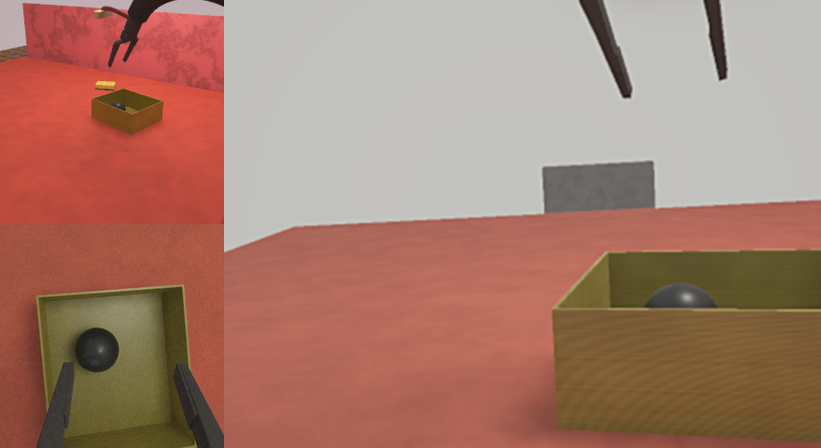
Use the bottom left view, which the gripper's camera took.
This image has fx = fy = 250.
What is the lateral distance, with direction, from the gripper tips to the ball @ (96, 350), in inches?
Should be 0.8 inches to the left.
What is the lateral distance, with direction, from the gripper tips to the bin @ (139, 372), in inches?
My estimate is 1.5 inches to the right.
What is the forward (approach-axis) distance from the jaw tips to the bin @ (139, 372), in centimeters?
Approximately 14.3 centimeters.
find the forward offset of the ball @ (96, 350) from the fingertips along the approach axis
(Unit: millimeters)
It's 111 millimeters.
